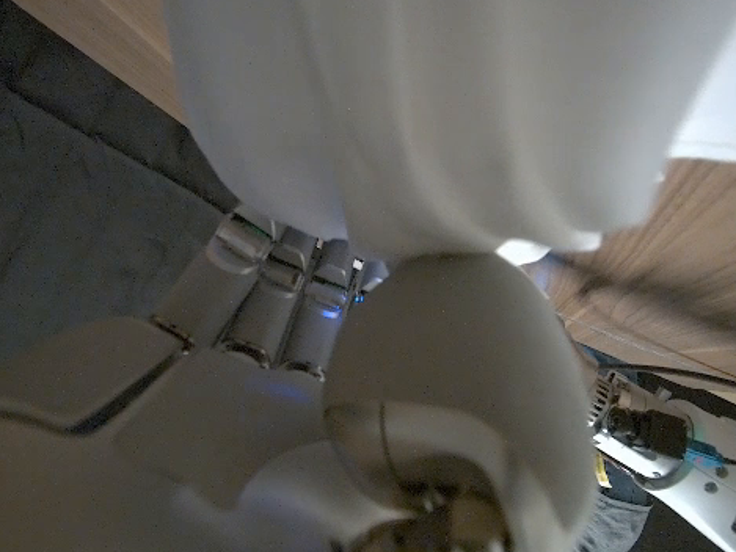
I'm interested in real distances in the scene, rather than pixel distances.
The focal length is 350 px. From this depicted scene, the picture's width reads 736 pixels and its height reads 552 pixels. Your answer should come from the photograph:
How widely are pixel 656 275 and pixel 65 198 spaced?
64.0 cm

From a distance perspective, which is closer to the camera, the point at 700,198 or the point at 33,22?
the point at 700,198

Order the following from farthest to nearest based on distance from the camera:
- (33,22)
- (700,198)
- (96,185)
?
(96,185) → (33,22) → (700,198)

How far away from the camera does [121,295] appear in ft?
1.86

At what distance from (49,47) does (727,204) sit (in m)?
0.59

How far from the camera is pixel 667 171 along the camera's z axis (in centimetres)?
14.2

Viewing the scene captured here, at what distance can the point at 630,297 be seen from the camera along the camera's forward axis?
30.7cm

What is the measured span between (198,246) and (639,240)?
0.62 metres

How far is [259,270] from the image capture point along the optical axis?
0.350 ft

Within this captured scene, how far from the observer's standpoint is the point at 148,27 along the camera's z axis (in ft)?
0.75

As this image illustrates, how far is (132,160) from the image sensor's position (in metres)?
0.49

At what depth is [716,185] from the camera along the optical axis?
13.7 cm

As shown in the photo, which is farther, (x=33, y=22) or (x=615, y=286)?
(x=33, y=22)

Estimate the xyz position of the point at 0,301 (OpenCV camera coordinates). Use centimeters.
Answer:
(-48.8, 3.2, 45.4)

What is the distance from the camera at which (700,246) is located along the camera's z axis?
0.18m

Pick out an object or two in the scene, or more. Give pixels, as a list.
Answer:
- napkin (498, 104)

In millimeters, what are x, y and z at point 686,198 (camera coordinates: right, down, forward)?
(136, -31, 152)

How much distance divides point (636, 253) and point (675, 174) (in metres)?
0.10
